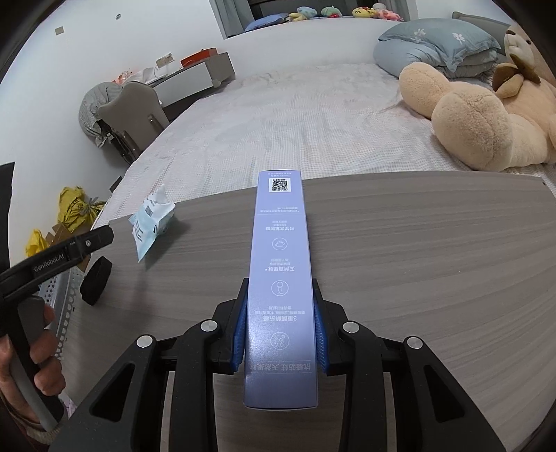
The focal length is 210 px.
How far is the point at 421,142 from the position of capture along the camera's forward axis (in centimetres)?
37.6

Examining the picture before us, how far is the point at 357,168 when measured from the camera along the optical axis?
14.19 inches

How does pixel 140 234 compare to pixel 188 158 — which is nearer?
pixel 140 234

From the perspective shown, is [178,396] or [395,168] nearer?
[178,396]

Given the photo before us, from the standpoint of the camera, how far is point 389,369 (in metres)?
0.060

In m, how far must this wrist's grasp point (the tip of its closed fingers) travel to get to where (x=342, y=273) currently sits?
0.051

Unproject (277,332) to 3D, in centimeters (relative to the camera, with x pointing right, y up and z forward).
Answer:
(-0.1, -4.1, 8.6)

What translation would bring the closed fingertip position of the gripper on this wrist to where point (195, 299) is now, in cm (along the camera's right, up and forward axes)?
(-7.3, -1.6, 3.8)

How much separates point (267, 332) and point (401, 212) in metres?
0.154

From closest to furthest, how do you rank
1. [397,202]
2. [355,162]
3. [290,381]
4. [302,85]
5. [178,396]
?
[178,396]
[290,381]
[397,202]
[355,162]
[302,85]

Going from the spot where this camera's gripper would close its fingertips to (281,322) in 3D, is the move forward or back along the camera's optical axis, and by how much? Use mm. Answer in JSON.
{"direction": "back", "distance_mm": 40}

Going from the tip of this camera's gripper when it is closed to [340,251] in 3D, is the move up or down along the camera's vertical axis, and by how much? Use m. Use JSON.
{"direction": "up", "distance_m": 0.025}

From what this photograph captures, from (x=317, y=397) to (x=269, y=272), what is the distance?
0.063m

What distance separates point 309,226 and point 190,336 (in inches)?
5.43

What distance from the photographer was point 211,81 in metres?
0.987

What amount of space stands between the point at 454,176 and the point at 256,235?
9.11 inches

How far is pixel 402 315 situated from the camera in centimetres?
12.0

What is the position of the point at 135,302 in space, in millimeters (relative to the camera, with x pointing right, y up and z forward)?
(-151, -68, 180)

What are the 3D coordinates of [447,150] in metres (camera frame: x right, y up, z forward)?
(0.366, 0.189, 0.328)

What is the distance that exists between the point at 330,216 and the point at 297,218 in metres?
0.070

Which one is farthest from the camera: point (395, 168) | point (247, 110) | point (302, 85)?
point (302, 85)

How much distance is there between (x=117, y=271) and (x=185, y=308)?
139 mm

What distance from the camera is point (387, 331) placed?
0.385 ft

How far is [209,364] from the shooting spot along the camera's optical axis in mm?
60

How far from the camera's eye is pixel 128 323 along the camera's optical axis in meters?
0.166

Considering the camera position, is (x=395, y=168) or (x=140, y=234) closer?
(x=140, y=234)

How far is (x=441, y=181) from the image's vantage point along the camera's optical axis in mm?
177
